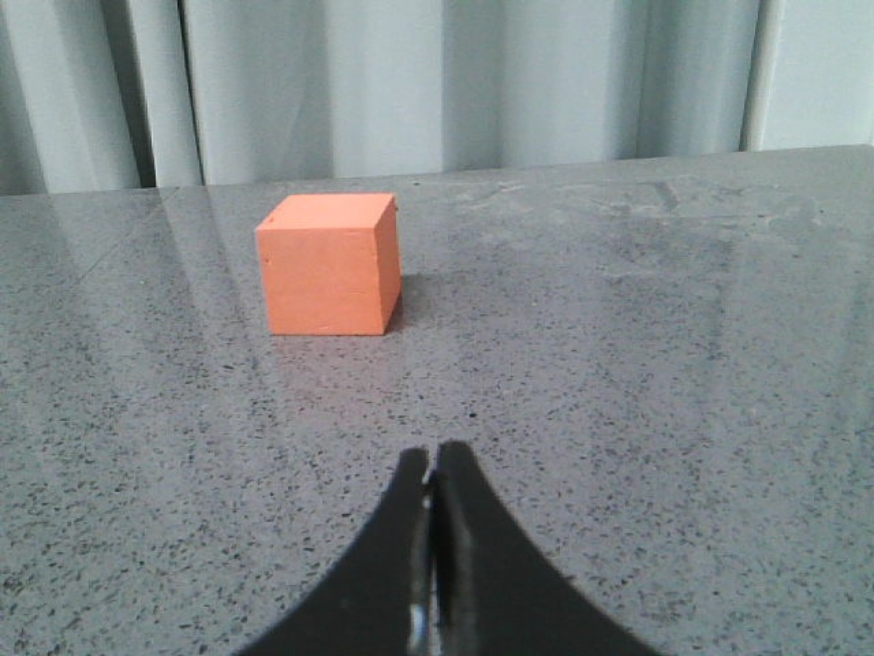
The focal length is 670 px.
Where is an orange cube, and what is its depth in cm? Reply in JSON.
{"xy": [325, 245], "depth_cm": 33.0}
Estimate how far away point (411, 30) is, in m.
0.603
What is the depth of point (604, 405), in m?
0.284
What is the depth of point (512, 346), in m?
0.334
